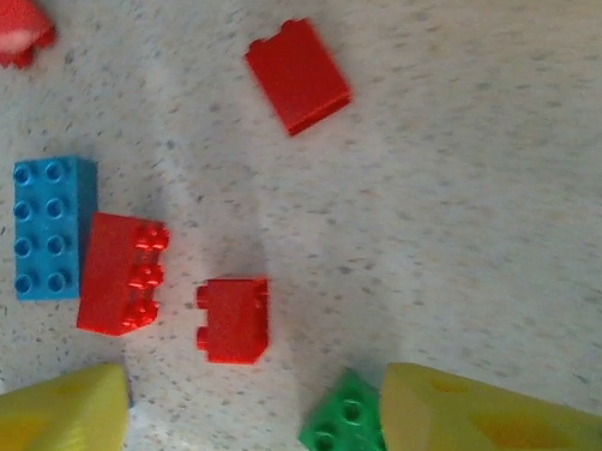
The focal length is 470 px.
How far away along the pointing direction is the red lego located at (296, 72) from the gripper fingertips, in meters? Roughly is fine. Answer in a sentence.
Along where the gripper points, the separation between its tips and the red lego located at (296, 72) is 0.13 meters.
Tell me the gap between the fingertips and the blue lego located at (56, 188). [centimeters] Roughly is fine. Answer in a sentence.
The separation between the fingertips and the blue lego located at (56, 188) measures 15 centimeters.
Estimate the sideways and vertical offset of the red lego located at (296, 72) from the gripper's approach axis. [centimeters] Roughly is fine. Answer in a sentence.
The alignment correction needed for the red lego located at (296, 72) in the gripper's own frame is 2 centimeters right and 4 centimeters up.
